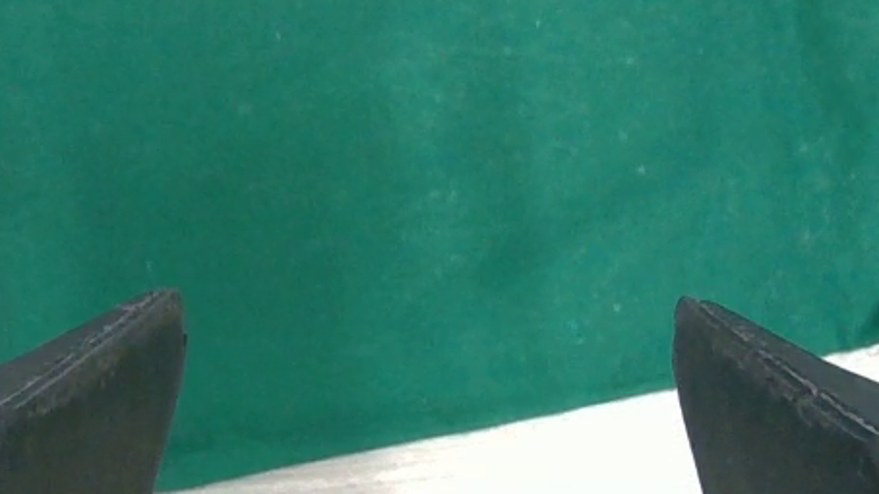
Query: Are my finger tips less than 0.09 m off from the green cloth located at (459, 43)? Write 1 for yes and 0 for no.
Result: 0
